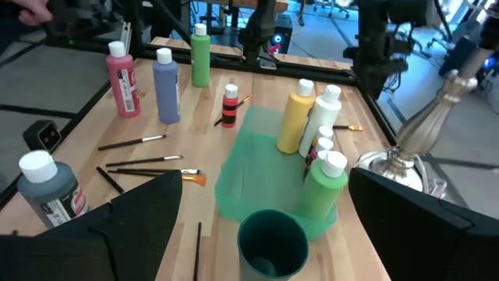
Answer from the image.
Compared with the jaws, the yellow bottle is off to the right.
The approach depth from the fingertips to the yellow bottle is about fourteen inches.
